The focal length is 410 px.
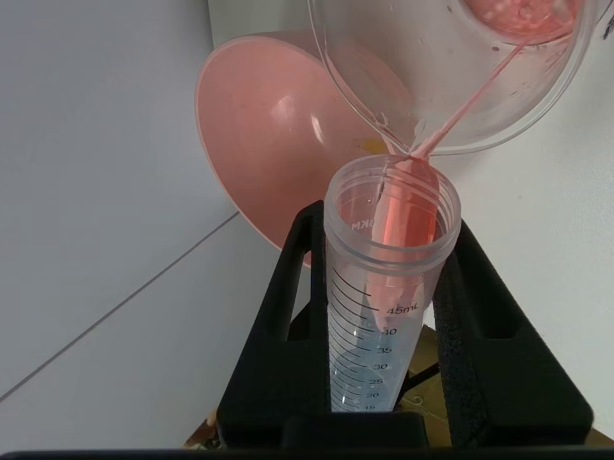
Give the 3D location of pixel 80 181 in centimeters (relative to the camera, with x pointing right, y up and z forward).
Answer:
(-15.4, 3.3, 29.6)

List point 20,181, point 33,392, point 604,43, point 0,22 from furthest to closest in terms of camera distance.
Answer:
point 33,392, point 20,181, point 0,22, point 604,43

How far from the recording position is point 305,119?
0.937ft

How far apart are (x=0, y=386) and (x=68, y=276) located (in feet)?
0.31

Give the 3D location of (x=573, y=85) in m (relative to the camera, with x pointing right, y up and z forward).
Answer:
(0.129, 0.070, 0.187)

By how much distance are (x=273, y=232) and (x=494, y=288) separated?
222mm

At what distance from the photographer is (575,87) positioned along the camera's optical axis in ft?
0.61

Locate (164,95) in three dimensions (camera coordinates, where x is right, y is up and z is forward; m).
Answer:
(-0.105, 0.101, 0.317)

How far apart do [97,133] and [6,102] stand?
5.7 centimetres

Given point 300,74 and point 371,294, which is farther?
point 300,74

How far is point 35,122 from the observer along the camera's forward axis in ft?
0.83

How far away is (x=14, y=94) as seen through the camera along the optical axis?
0.777 ft

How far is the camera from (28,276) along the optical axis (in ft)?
0.98

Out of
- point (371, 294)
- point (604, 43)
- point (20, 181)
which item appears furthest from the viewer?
point (20, 181)

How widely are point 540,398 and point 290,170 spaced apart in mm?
257

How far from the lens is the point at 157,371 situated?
500 mm

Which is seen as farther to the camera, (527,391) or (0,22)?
(0,22)

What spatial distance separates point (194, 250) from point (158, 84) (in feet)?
0.61

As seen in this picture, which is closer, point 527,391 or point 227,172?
point 527,391

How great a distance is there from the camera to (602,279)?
236 millimetres

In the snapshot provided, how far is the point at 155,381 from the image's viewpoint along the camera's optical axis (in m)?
0.51

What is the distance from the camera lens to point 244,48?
0.687 ft

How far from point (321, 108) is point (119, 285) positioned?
0.24 meters
